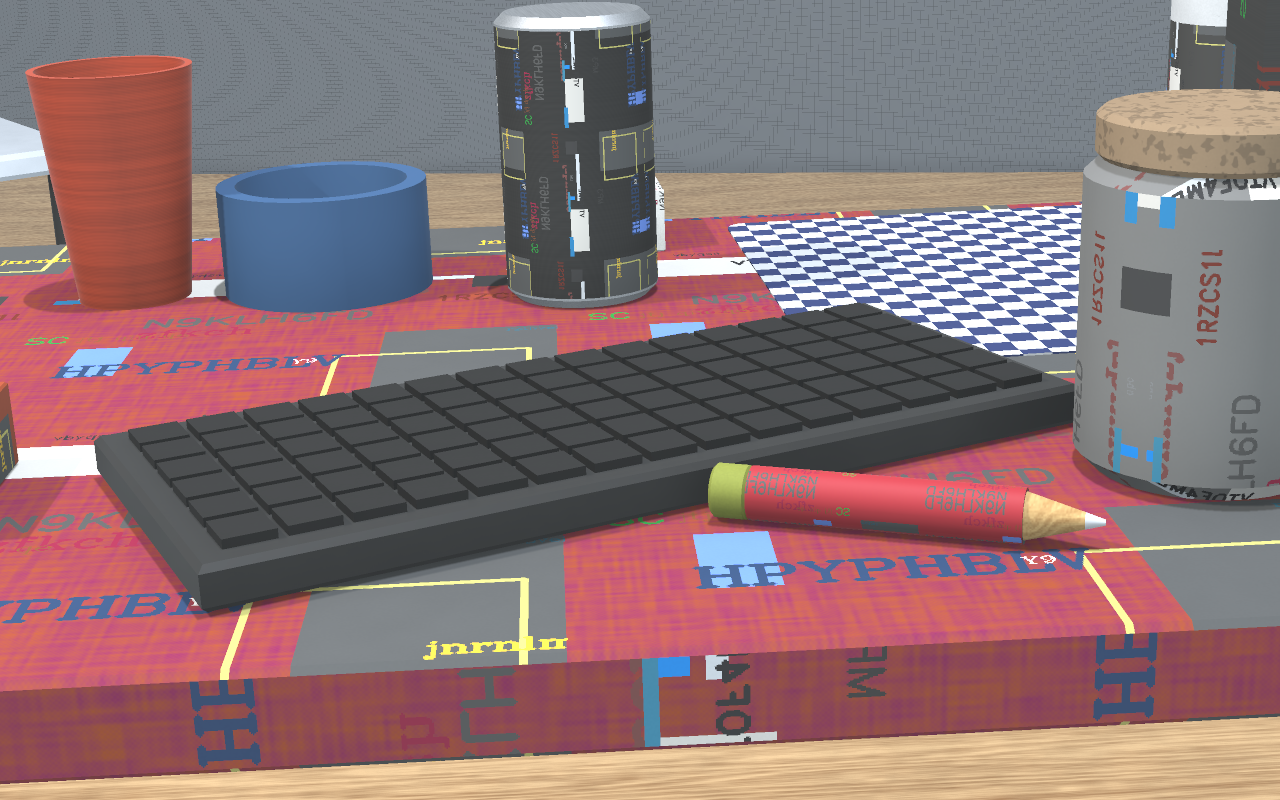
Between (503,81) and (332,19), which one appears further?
(332,19)

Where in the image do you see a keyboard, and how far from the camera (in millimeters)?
[551, 445], 588 millimeters

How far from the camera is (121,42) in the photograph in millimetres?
4465

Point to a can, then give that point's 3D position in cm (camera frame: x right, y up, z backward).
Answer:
(577, 152), at (-2.6, 10.2, -78.6)

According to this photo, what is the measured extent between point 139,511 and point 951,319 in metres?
0.35

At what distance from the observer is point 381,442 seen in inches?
23.45

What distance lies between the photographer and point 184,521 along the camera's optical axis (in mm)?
544

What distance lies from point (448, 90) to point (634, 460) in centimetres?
390.0

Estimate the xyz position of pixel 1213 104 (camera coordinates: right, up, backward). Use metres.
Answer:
(0.174, 0.089, -0.576)

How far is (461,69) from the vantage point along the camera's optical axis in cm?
436.2

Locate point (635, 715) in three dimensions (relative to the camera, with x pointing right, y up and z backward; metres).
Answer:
(-0.001, -0.082, -0.492)

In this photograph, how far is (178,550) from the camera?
0.53 meters

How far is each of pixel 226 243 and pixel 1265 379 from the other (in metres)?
0.46

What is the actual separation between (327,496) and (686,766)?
121.0 cm

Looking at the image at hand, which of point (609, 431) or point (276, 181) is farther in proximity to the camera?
point (276, 181)

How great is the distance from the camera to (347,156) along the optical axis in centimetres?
446.8

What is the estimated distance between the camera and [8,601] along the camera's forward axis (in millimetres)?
530

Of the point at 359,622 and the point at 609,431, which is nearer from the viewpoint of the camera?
the point at 359,622

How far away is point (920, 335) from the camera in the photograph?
2.265ft
